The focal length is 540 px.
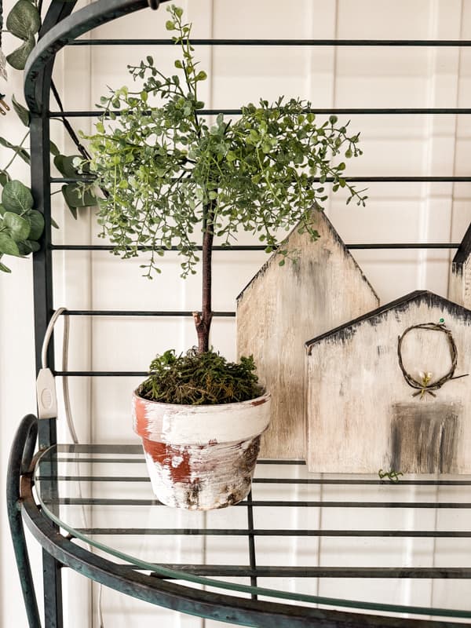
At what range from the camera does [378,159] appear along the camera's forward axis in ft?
2.89

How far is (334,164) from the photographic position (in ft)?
2.87

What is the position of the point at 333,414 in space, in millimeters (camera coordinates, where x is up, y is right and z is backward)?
(-144, 139, -765)

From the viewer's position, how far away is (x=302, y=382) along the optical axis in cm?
81

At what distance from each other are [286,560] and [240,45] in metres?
0.76

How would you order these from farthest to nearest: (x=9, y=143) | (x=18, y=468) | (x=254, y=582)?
(x=9, y=143), (x=18, y=468), (x=254, y=582)

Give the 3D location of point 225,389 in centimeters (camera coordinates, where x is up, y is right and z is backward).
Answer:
(-9, -1, -65)

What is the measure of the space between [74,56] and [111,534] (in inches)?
28.6

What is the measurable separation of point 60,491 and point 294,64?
0.74 m

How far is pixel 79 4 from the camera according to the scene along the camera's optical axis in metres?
0.86

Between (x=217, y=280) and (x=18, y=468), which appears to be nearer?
(x=18, y=468)

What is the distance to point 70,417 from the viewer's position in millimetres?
873

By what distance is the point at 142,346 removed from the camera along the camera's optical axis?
926 millimetres

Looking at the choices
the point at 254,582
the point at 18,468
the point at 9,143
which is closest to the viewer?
the point at 254,582

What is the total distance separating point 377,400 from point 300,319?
0.16m

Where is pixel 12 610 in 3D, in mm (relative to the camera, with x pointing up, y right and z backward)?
(-527, -396, -955)

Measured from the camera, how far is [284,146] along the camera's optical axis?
650mm

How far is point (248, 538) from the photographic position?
0.64 m

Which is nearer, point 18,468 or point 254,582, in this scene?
point 254,582

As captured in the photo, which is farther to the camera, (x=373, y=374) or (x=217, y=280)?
(x=217, y=280)

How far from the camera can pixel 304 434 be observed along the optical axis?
0.80 meters

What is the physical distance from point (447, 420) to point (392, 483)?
0.12 meters

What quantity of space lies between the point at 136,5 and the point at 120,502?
566mm
